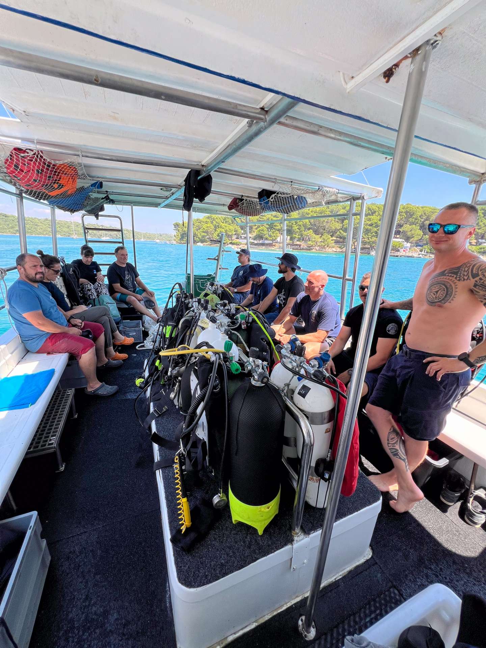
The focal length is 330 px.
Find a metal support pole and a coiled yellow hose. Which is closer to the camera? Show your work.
Metal support pole: at (371, 311), depth ≈ 108.1 cm
Coiled yellow hose: at (181, 497), depth ≈ 159.1 cm
Comparison: 108.1 < 159.1
Closer: metal support pole
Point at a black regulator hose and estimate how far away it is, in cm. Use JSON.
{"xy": [225, 427], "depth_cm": 141.0}
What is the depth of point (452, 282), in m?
1.83
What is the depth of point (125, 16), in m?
1.02
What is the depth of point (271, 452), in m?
1.38
